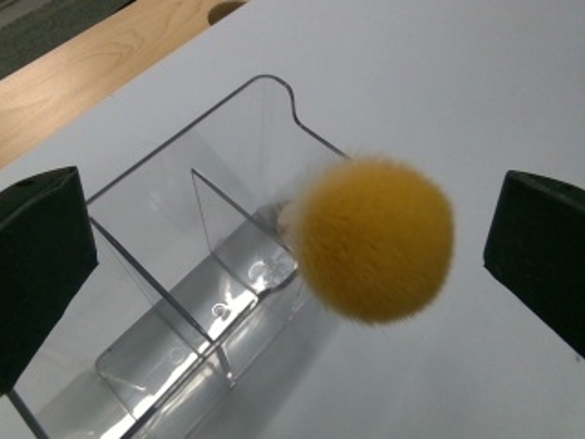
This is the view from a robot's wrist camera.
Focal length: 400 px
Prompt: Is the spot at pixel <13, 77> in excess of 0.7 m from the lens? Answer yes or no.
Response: No

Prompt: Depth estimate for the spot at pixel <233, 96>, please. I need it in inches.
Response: About 5.7 in

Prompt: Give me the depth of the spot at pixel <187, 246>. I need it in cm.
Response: About 20.0 cm

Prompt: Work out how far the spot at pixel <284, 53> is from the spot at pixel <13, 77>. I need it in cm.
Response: About 21.9 cm

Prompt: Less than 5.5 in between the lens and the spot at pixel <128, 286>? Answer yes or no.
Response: No

